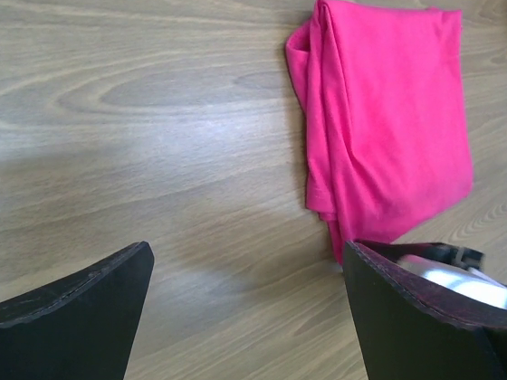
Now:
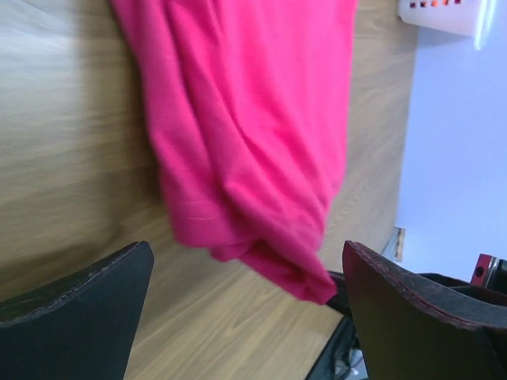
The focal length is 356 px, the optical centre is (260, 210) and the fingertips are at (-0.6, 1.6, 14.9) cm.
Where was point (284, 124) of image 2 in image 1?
[395, 147]
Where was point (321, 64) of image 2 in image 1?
[428, 100]
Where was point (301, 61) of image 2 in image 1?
[407, 100]
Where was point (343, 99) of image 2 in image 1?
[455, 125]
